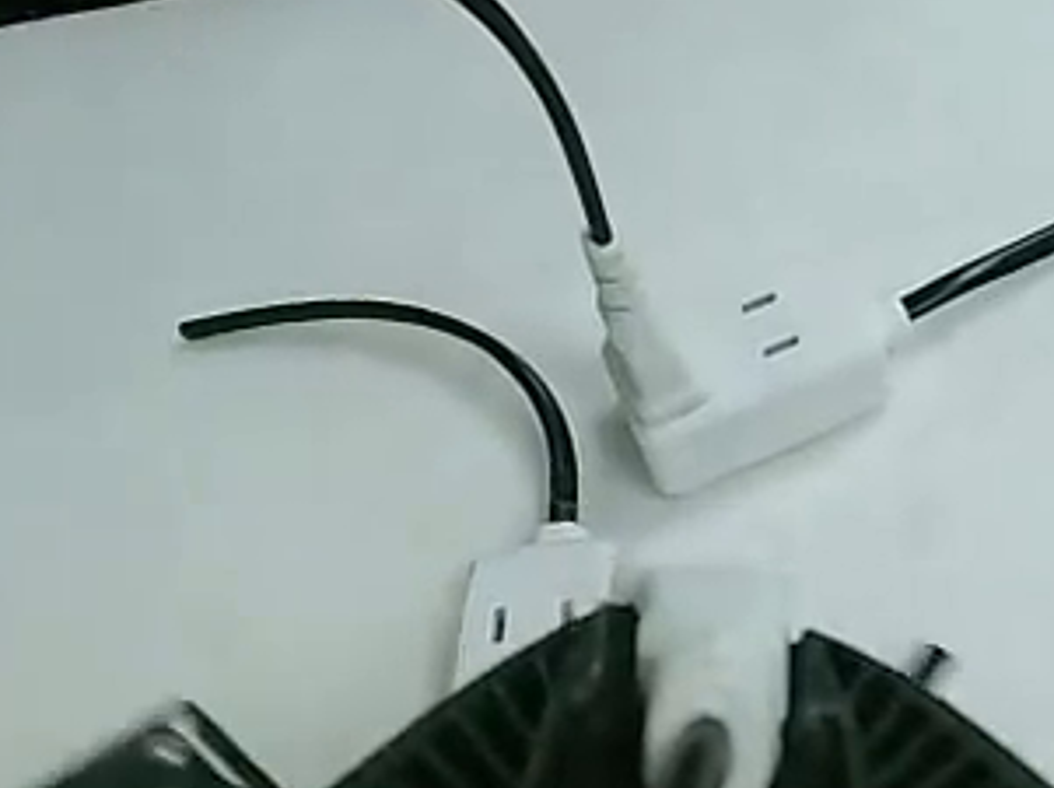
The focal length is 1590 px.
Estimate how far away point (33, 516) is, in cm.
33.3
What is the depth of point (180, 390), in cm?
34.5
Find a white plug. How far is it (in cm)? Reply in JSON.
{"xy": [737, 386], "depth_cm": 29.6}
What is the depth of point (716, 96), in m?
0.361
